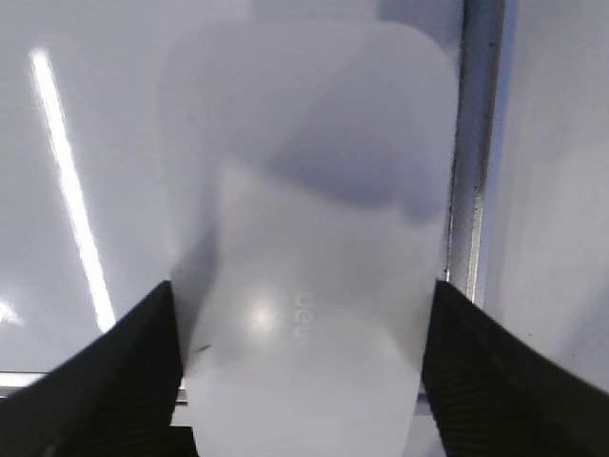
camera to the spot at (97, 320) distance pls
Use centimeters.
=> 25.1 centimeters.
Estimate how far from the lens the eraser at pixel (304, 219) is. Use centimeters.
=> 10.0 centimeters.
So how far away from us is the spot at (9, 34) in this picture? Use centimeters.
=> 19.3 centimeters.
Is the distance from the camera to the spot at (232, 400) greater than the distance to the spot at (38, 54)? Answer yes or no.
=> No.
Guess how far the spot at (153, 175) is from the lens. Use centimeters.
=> 21.4 centimeters.
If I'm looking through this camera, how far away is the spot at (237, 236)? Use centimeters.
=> 10.2 centimeters.
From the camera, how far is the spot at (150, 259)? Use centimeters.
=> 23.3 centimeters.
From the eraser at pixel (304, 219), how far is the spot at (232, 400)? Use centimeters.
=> 5.4 centimeters.
